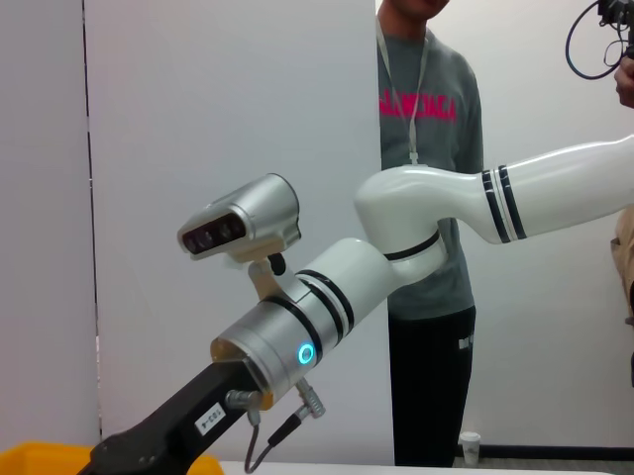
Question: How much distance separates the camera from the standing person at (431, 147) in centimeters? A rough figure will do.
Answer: 113 cm

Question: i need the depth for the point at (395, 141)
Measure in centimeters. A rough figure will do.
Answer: 112 cm

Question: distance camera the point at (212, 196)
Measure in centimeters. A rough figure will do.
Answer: 81 cm

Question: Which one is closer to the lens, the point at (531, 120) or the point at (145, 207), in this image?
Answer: the point at (145, 207)

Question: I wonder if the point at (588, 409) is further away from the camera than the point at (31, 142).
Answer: yes

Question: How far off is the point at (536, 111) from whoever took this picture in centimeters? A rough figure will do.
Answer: 236 cm

